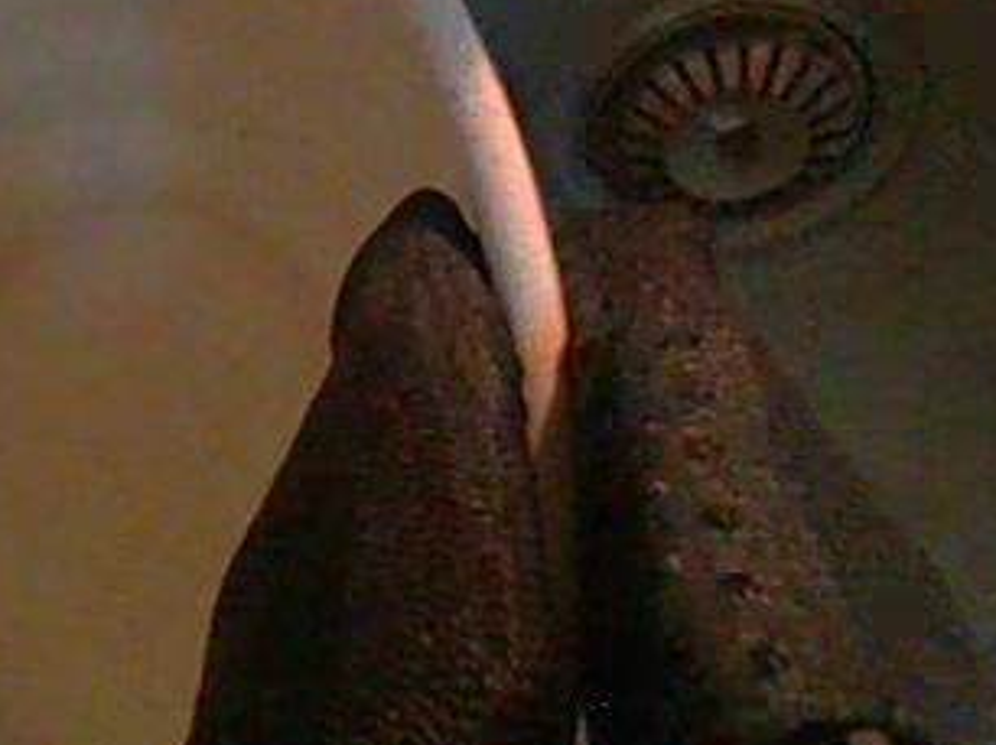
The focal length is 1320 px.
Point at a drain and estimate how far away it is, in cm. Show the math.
Pixel: (740, 112)
Edges: (599, 86), (873, 126)
Apparent size = sqrt((873 - 599)^2 + (126 - 86)^2) = 277 px
Real size ≈ 7.9 cm
Distance from the camera = focal length * real size / apparent size = 1320 * 7.9 / 277 = 37.6 cm
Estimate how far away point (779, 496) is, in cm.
6.6
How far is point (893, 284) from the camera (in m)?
0.344
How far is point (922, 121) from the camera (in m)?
0.362
